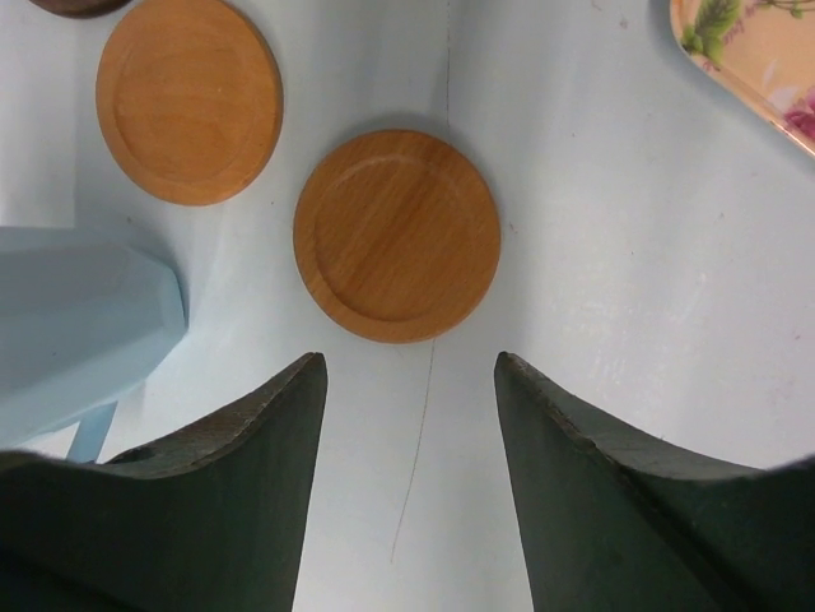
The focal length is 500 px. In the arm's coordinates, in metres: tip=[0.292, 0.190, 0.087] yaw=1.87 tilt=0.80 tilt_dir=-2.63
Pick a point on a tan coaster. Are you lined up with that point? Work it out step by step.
Tan coaster: at (397, 232)
Going straight down, the gripper lands at: (444, 331)
Offset right in the image ≈ -0.020 m
Offset up in the image ≈ 0.042 m
Image right, in the arm's axes = (cos(yaw), sin(yaw)) = (cos(1.87), sin(1.87)) = (-0.295, 0.956)
Image up, in the arm's axes = (-sin(yaw), cos(yaw)) = (-0.956, -0.295)
Move = offset right * image right + offset up * image up = -0.020 * (-0.295, 0.956) + 0.042 * (-0.956, -0.295) = (-0.034, -0.032) m
Goal = tip + move = (0.292, 0.190) + (-0.034, -0.032) = (0.258, 0.158) m
Distance to move = sqrt((-0.034)^2 + (-0.032)^2) = 0.047 m
Lined up (within 0.02 m)? 0.047 >= 0.02, so no
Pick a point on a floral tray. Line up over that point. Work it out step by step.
Floral tray: at (754, 45)
Going straight down, the gripper lands at: (444, 331)
Offset right in the image ≈ 0.111 m
Offset up in the image ≈ 0.106 m
Image right, in the arm's axes = (cos(yaw), sin(yaw)) = (cos(1.87), sin(1.87)) = (-0.295, 0.956)
Image up, in the arm's axes = (-sin(yaw), cos(yaw)) = (-0.956, -0.295)
Move = offset right * image right + offset up * image up = 0.111 * (-0.295, 0.956) + 0.106 * (-0.956, -0.295) = (-0.134, 0.075) m
Goal = tip + move = (0.292, 0.190) + (-0.134, 0.075) = (0.158, 0.265) m
Distance to move = sqrt((-0.134)^2 + 0.075^2) = 0.154 m
Lined up already (within 0.02 m)? 0.154 >= 0.02, so no
